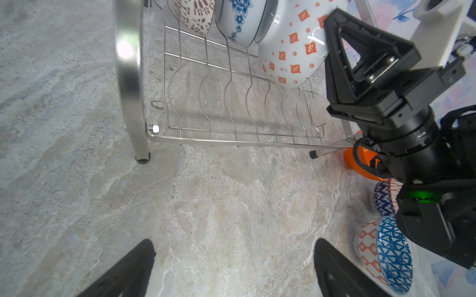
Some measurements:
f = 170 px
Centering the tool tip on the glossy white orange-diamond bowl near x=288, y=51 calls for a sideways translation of 58 mm to the right.
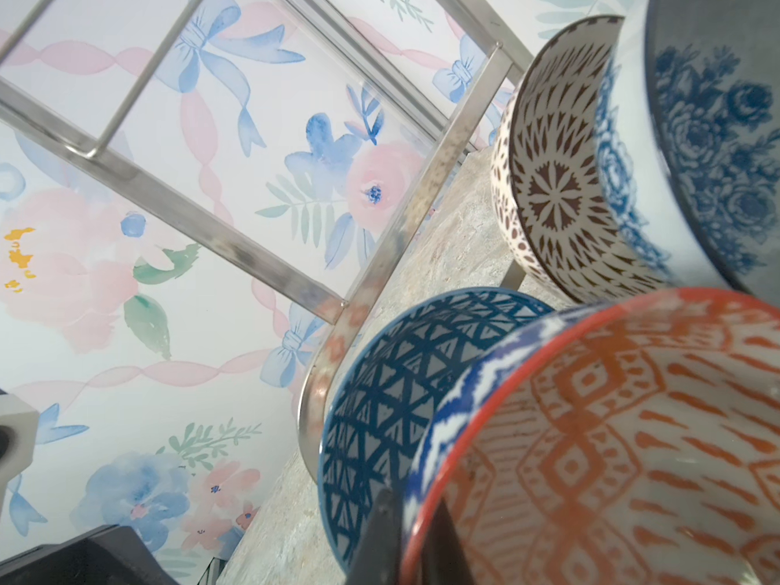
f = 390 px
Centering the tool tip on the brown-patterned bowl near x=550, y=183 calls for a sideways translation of 68 mm to the right.
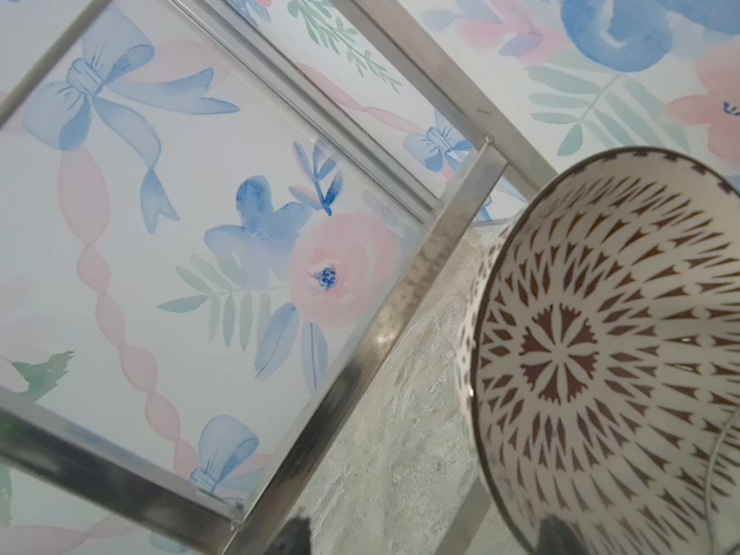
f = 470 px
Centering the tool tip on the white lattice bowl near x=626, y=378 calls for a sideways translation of 65 mm to the right.
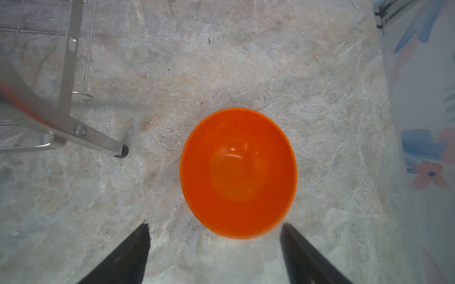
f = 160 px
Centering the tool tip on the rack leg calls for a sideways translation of 108 mm to the left.
